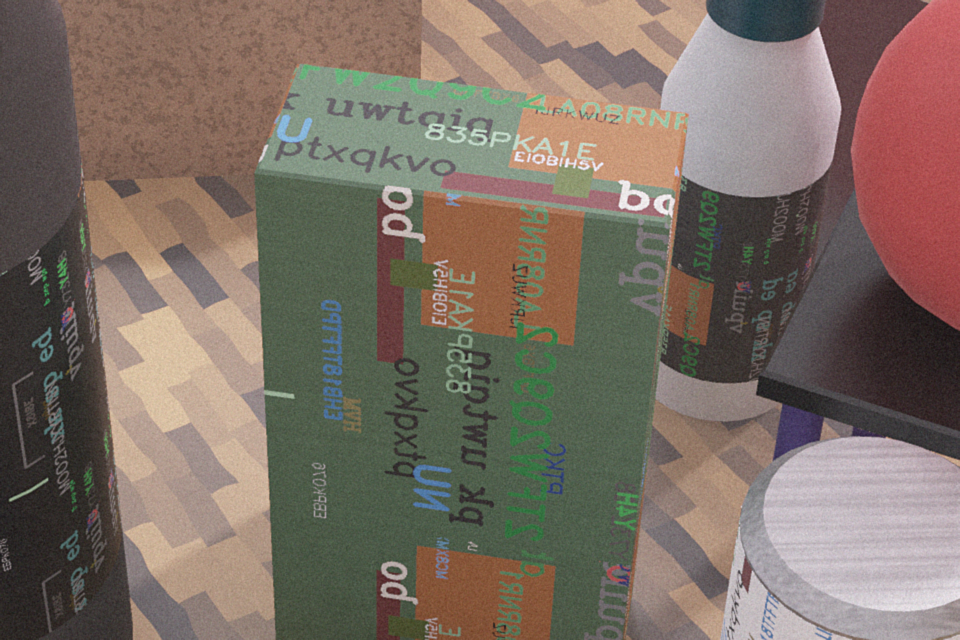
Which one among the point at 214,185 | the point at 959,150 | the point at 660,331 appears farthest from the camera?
the point at 214,185

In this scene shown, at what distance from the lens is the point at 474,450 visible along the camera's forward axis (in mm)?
505

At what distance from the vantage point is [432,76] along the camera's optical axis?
2.479 feet

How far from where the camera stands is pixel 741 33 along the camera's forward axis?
56.1cm

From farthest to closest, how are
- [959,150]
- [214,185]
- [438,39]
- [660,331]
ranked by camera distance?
[438,39]
[214,185]
[660,331]
[959,150]

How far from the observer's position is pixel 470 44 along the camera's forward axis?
0.770 meters

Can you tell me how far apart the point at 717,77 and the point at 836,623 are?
0.196m

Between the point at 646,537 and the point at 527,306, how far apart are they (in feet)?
0.488

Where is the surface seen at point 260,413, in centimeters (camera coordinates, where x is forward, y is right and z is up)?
(63.5, -6.2, -2.6)

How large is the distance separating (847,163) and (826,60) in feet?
0.456

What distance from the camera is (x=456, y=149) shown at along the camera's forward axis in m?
0.469

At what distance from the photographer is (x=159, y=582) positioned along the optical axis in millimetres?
588

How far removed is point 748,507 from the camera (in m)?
0.434

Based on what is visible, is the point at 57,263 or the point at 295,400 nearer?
the point at 57,263

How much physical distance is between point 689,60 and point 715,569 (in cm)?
13.5

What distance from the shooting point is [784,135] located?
57.3 centimetres

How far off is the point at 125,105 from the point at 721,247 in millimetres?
203

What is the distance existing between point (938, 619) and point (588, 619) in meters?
0.138

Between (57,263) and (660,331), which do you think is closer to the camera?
(57,263)

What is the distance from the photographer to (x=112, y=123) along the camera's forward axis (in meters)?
0.695

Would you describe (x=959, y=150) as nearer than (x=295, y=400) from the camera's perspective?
Yes

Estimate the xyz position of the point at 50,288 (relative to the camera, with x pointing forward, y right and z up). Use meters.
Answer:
(0.464, -0.089, 0.007)

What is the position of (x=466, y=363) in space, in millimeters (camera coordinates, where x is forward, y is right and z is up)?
(488, -3, -9)
